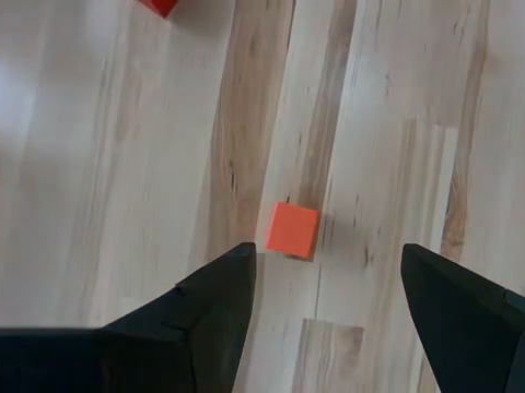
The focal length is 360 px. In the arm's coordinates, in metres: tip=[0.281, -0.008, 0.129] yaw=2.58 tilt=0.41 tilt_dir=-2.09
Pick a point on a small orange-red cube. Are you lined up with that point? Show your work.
Small orange-red cube: at (292, 228)
Where the gripper would land: (322, 238)
Gap right in the picture ≈ -0.019 m
Gap up in the picture ≈ 0.008 m
Picture right, in the arm's axes = (cos(yaw), sin(yaw)) = (cos(2.58), sin(2.58)) = (-0.846, 0.533)
Picture up, in the arm's axes = (-sin(yaw), cos(yaw)) = (-0.533, -0.846)
Move = gap right * picture right + gap up * picture up = -0.019 * (-0.846, 0.533) + 0.008 * (-0.533, -0.846) = (0.012, -0.017) m
Goal = tip + move = (0.281, -0.008) + (0.012, -0.017) = (0.293, -0.025) m
Distance to move = sqrt(0.012^2 + (-0.017)^2) = 0.021 m
Lined up (within 0.02 m)? 0.021 >= 0.02, so no
